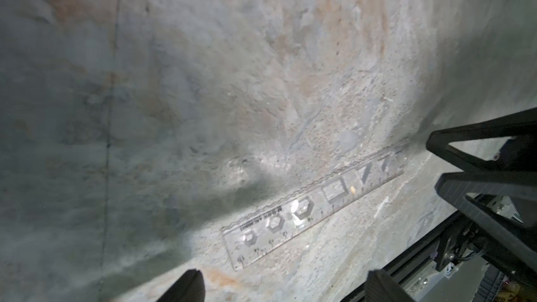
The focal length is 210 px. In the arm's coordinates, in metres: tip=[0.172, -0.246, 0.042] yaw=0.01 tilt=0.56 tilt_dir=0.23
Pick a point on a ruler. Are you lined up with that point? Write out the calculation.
Ruler: pixel (264, 229)
Going straight down, the gripper lands at: (253, 234)
Error right in the image: about 0.007 m
Error up in the image: about 0.000 m
Image right, in the arm's axes = (cos(yaw), sin(yaw)) = (cos(0.01), sin(0.01)) = (1.000, 0.010)
Image up, in the arm's axes = (-sin(yaw), cos(yaw)) = (-0.010, 1.000)
Move = error right * image right + error up * image up = 0.007 * (1.000, 0.010) + 0.000 * (-0.010, 1.000) = (0.007, 0.000) m
Target = tip + move = (0.172, -0.246) + (0.007, 0.000) = (0.179, -0.246) m
Distance to move = sqrt(0.007^2 + 0.000^2) = 0.007 m
Lined up (within 0.02 m)? 0.007 < 0.02, so yes
